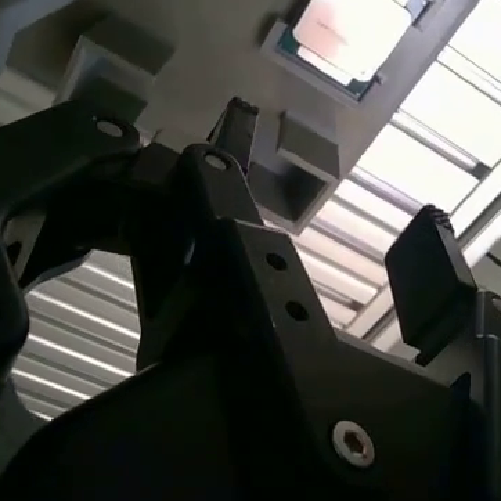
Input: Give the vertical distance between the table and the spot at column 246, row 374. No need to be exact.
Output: 21 centimeters
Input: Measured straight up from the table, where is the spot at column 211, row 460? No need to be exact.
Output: 22 centimeters
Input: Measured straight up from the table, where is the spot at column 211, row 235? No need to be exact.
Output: 19 centimeters
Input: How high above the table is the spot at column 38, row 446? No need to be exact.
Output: 22 centimeters
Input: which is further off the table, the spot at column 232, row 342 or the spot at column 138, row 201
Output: The spot at column 232, row 342
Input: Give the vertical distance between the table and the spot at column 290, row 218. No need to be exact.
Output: 4 centimeters
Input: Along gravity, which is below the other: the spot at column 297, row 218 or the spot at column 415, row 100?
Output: The spot at column 415, row 100
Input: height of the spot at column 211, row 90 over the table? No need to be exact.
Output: 0 centimeters
